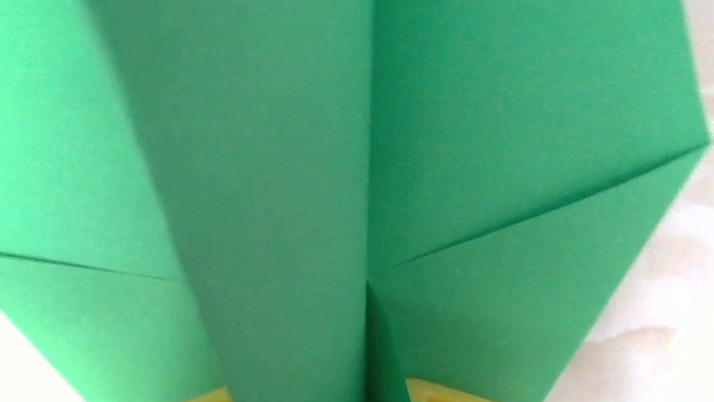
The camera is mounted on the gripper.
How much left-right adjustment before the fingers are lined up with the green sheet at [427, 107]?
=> It's 14 millimeters to the right.
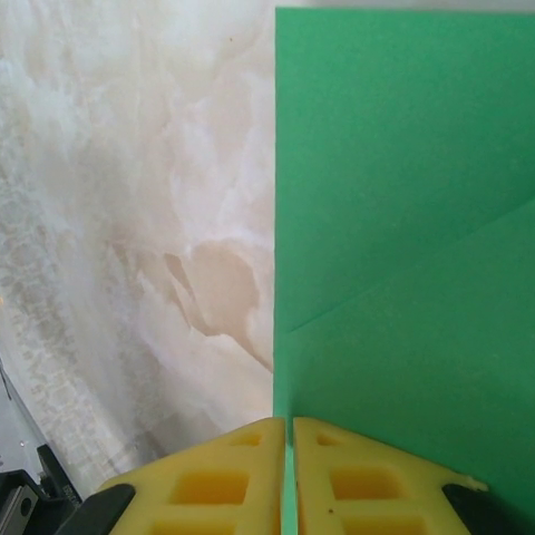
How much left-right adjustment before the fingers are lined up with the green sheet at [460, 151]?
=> It's 20 millimeters to the right.
